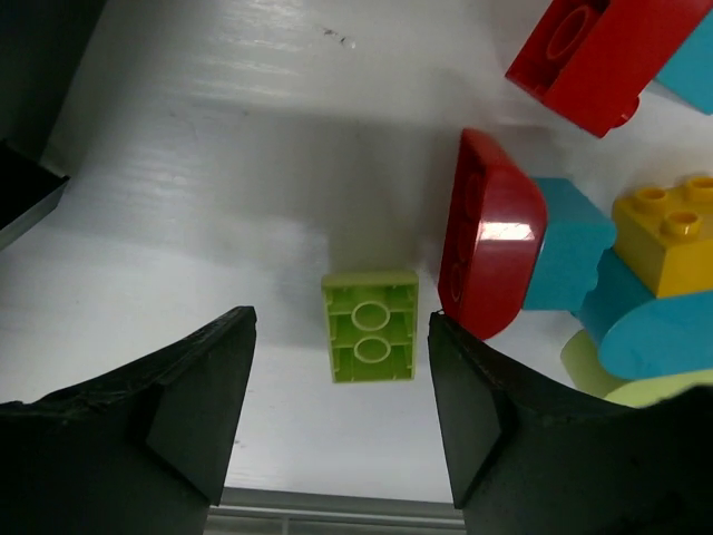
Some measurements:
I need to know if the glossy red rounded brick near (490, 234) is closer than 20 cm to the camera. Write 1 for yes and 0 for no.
1

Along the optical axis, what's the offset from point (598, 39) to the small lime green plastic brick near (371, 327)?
5.6 cm

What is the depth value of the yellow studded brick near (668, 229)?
12.9 cm

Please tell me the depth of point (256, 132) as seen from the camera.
13.6 cm

